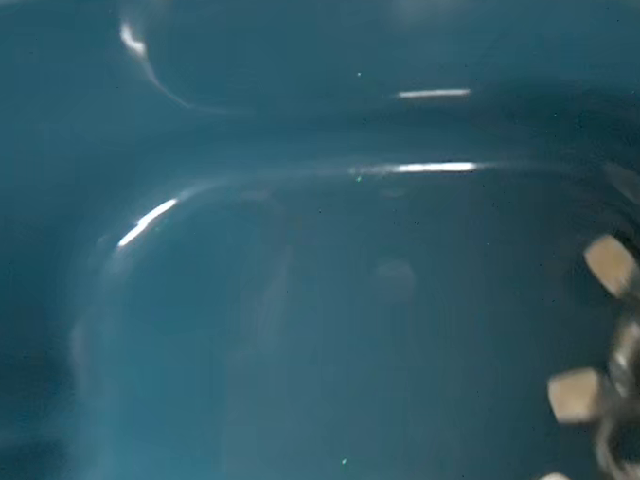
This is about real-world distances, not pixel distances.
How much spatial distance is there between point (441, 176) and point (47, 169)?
0.072 m

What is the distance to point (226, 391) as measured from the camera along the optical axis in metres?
0.146

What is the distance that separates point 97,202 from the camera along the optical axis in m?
0.146

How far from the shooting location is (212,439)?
147 mm

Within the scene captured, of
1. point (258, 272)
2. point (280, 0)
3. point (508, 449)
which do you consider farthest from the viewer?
point (258, 272)

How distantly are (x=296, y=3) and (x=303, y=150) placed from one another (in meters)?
0.051

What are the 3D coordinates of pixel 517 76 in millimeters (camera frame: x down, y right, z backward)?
(-24, 31, -95)

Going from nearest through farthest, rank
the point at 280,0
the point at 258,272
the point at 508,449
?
the point at 280,0 → the point at 508,449 → the point at 258,272

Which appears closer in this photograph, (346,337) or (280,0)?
(280,0)

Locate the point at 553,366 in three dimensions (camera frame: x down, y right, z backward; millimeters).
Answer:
(23, 45, -118)

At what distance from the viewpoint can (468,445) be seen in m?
0.124

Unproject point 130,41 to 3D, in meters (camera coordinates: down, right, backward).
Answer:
(-0.027, -0.026, -0.101)

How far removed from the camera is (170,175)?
0.483ft

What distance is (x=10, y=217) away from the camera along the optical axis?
136 mm

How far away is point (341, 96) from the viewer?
0.114 metres

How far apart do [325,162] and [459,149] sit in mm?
29

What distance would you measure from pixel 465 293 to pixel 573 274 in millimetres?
22

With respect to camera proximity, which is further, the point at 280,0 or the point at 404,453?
the point at 404,453

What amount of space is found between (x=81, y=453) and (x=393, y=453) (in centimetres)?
6.8

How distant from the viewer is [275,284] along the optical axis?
0.143 meters

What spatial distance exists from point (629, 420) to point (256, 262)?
0.269ft

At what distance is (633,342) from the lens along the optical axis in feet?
0.348

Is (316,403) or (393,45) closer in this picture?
(393,45)
